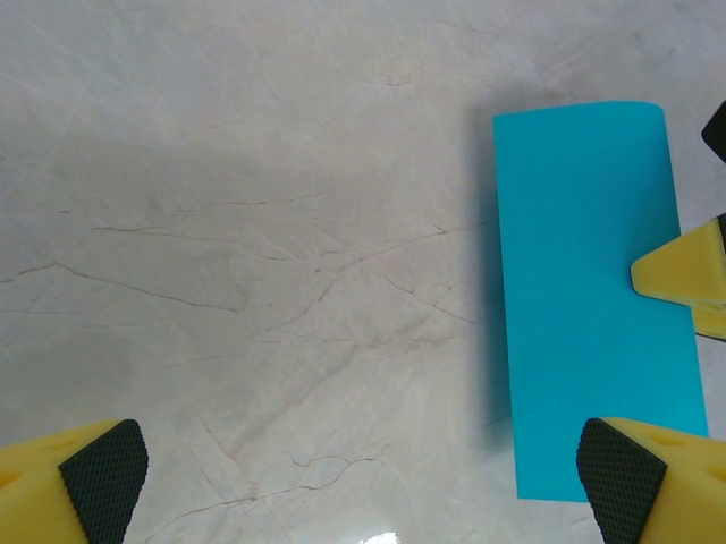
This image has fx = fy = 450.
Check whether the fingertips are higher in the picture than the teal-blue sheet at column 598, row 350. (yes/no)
no
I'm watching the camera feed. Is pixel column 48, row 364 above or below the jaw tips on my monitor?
above
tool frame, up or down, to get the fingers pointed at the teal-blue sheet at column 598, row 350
down
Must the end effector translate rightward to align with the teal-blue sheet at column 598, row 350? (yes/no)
yes
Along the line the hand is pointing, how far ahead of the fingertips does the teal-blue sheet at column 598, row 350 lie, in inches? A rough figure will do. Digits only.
4
